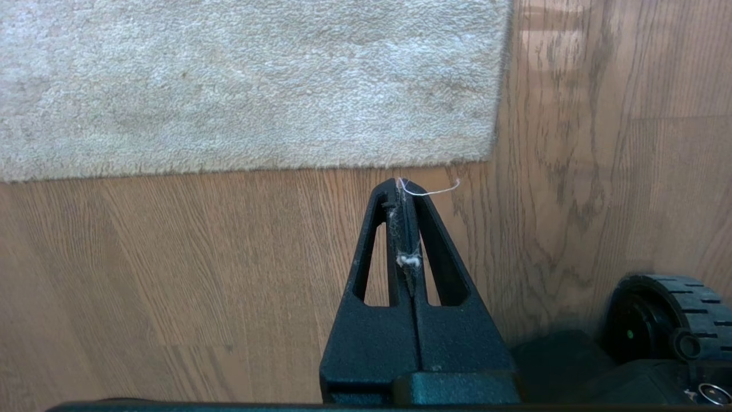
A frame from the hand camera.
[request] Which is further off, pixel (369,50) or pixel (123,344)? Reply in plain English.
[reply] That would be pixel (123,344).
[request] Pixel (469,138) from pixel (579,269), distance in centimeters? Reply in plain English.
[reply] The distance is about 24 cm.
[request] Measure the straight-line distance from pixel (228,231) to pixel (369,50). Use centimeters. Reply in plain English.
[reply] Roughly 29 cm in a straight line.
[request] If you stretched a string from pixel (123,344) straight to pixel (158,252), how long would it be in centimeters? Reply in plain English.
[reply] ~20 cm
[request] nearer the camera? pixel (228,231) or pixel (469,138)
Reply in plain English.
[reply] Should be pixel (469,138).
